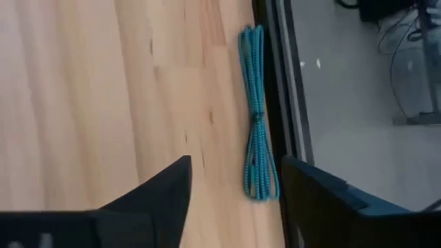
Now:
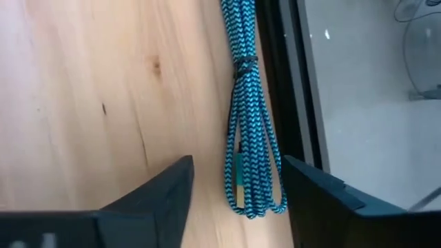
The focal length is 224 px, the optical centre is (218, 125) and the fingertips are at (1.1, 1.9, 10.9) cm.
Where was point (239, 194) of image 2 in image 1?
[252, 188]
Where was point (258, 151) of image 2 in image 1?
[263, 165]
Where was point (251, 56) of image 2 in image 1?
[261, 110]
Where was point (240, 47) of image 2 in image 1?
[255, 105]
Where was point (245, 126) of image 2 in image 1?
[257, 150]
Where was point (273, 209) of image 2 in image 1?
[271, 198]
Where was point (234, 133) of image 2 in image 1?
[250, 154]
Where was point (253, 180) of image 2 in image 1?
[260, 180]
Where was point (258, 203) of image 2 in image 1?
[263, 193]
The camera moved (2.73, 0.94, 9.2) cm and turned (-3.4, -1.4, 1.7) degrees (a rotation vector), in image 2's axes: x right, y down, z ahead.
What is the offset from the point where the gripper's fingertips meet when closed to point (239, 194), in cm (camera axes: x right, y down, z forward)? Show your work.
Same point in image 1: (252, 188)
Lens distortion: small
With the camera's turn undone = (252, 188) rotated by (3.4, 1.4, -1.7) degrees = (259, 173)
Disparity in y = 173 − 194 = -21 px
Pixels from centre = 173 − 125 = 48 px
Depth = (focal length × move down − pixels from centre × move ahead) ÷ disparity = (224 × 0.94 − 48 × 9.2) ÷ (-21) = (210.56 − 441.6) ÷ (-21) = -231.04 ÷ (-21) = 11.0 cm
Right of the camera = (x − centre x) × depth ÷ focal length = (239 − 218) × 11.0 ÷ 224 = 1.0 cm
Down from the camera = (y − centre y) × depth ÷ focal length = (194 − 125) × 11.0 ÷ 224 = 3.4 cm
From the fingertips = (right, down, depth) − fingertips = (1.0, 3.4, 11.0) − (1.1, 1.9, 10.9) = (-0.1, 1.5, 0.1) cm
Would closing now pinch that exact spot? maybe
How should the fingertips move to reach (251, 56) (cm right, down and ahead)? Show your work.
Same point in image 1: (261, 110)
Lens distortion: small
With the camera's turn undone = (261, 110) rotated by (3.4, 1.4, -1.7) degrees = (266, 95)
Disparity in y = 95 − 56 = 39 px
Pixels from centre = 95 − 125 = -30 px
Depth = (focal length × move down − pixels from centre × move ahead) ÷ disparity = (224 × 0.94 − (-30) × 9.2) ÷ 39 = (210.56 − (-276)) ÷ 39 = 486.56 ÷ 39 = 12.5 cm
Right of the camera = (x − centre x) × depth ÷ focal length = (251 − 218) × 12.5 ÷ 224 = 1.8 cm
Down from the camera = (y − centre y) × depth ÷ focal length = (56 − 125) × 12.5 ÷ 224 = -3.9 cm
From the fingertips = (right, down, depth) − fingertips = (1.8, -3.9, 12.5) − (1.1, 1.9, 10.9) = (0.7, -5.8, 1.6) cm
Would closing now pinch that exact spot? no
